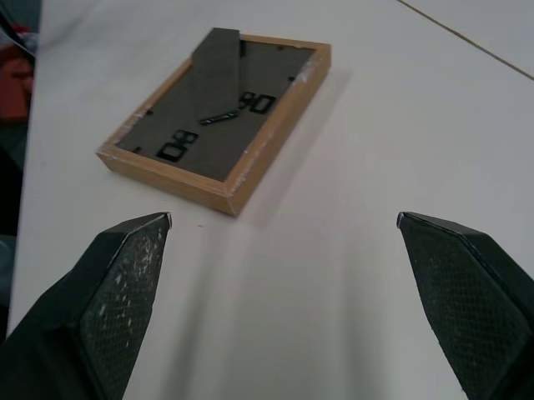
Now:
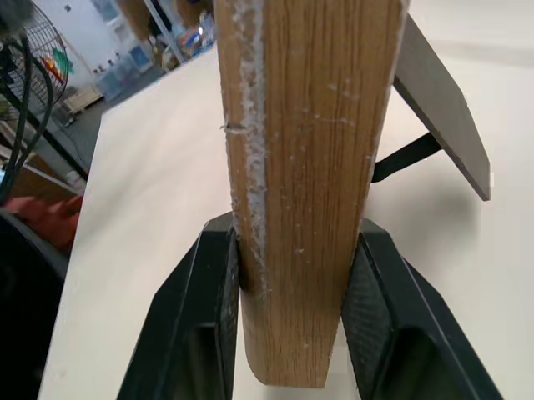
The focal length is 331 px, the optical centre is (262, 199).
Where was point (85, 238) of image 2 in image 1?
[49, 83]
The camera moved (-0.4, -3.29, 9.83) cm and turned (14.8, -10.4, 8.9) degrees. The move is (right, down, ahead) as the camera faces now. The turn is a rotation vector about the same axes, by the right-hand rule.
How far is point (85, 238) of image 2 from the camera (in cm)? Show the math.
Same point in image 1: (49, 83)
Lens distortion: small
With the camera's turn undone = (49, 83) rotated by (-14.8, 10.4, -8.9) degrees = (125, 204)
Shift in x = 125 − 85 = 40 px
Pixels from centre = 125 − 262 = -137 px
Depth = (focal length × move right − pixels from centre × move ahead) ÷ shift = (331 × (-0.4) − (-137) × 9.83) ÷ 40 = (-132.4 − (-1346.71)) ÷ 40 = 1214.31 ÷ 40 = 30.4 cm
